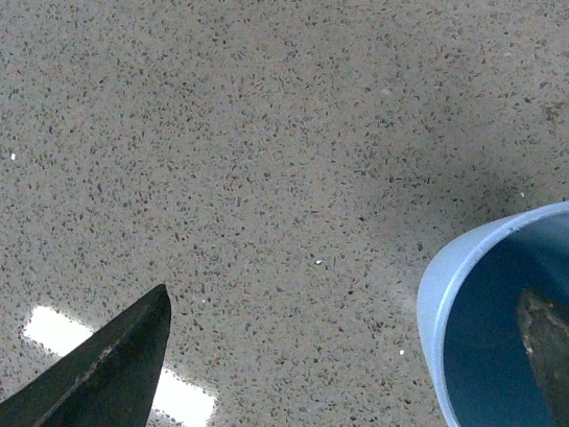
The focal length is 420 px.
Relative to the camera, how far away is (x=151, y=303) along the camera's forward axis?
9.1 centimetres

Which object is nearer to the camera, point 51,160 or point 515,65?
point 515,65

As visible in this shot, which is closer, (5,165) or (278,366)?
(278,366)

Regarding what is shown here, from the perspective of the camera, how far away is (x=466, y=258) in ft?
0.331

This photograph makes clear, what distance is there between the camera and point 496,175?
0.650 feet

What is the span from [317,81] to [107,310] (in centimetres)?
16.5

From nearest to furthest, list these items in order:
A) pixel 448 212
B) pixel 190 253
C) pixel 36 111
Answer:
pixel 448 212 → pixel 190 253 → pixel 36 111

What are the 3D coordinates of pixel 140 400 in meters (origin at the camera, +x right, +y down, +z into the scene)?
(-0.030, 0.039, 0.087)

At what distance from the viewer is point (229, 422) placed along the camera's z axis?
213 millimetres

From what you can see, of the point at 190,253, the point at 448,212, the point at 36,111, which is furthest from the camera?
the point at 36,111

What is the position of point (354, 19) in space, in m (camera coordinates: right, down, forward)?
(0.037, -0.102, 0.217)

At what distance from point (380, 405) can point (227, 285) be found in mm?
96

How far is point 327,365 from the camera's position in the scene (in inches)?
8.08

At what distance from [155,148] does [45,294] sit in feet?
0.331

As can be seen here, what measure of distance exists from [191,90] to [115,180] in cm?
6.4

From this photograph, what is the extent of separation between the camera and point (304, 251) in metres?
0.211

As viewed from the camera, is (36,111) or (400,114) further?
(36,111)

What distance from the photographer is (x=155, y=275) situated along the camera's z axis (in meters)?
0.223

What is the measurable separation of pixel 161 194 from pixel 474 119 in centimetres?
16.6

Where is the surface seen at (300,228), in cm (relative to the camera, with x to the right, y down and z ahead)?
(0.8, 0.7, 21.2)

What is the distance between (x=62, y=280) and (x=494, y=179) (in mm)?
232

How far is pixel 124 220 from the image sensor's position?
0.745 ft

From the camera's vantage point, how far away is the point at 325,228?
210 mm
